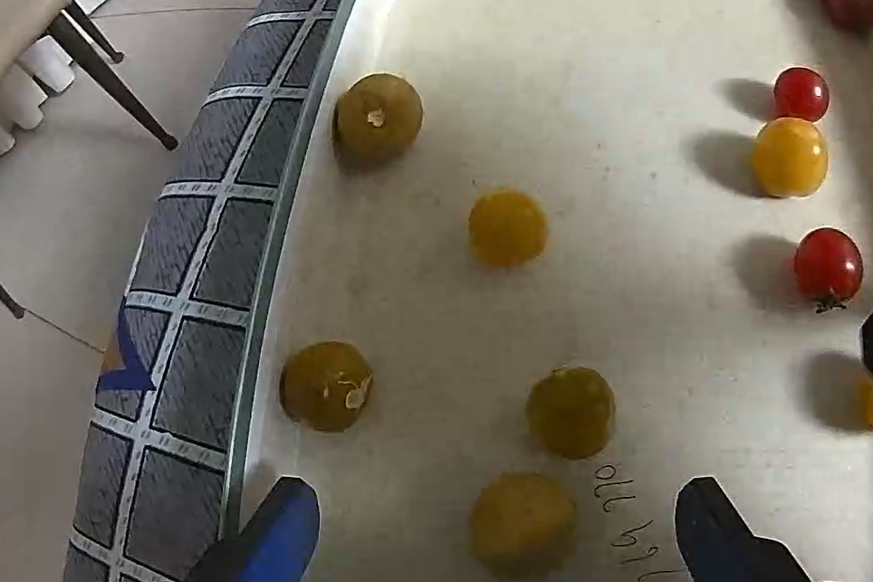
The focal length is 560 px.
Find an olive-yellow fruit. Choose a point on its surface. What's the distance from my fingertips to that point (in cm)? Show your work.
Where the fingertips would meet: at (495, 480), depth ≈ 13.1 cm
Olive-yellow fruit: at (521, 525), depth ≈ 11.7 cm
Ahead = object depth − fingertip depth = 11.7 − 13.1 = -1.4 cm
Right of the fingertips ≈ 0.6 cm
Down from the fingertips ≈ 0.7 cm
Straight-line distance = √(ahead² + right² + down²) = √((-1.4)² + 0.6² + 0.7²) = 1.7 cm
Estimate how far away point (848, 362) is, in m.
0.141
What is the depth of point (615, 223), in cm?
15.7
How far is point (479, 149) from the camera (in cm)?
16.7
